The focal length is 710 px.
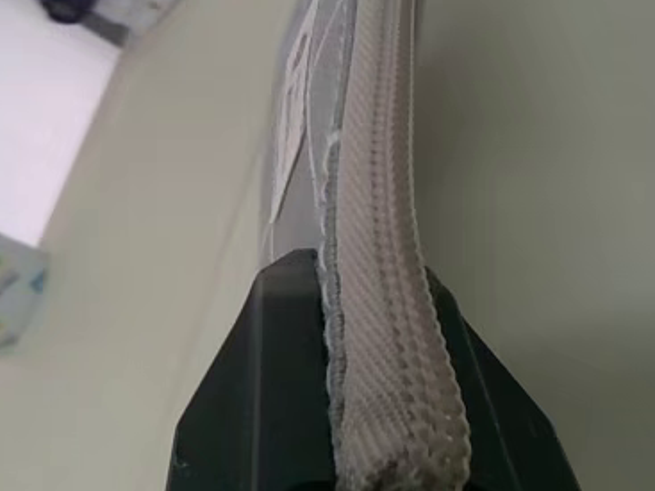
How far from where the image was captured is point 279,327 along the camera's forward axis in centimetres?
7.1

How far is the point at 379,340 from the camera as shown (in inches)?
2.53

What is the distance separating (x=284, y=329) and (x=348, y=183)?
0.053 feet

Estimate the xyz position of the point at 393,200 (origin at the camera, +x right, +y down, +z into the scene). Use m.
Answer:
(0.006, -0.004, 0.071)

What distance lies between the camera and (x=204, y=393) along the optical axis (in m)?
0.07

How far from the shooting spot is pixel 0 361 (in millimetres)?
543

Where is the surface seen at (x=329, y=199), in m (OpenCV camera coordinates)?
(0.000, -0.005, 0.074)

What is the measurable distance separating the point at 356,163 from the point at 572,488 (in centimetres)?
3.6

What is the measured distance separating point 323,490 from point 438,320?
0.067ft

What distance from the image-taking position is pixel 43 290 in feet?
1.71

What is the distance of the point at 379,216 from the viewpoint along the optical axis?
7.0cm

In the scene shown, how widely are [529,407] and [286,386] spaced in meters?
0.02

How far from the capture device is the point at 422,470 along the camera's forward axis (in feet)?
0.19

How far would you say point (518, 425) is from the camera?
6.6cm

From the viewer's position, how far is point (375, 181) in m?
0.07

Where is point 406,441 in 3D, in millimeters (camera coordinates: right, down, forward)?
(6, 16, 59)
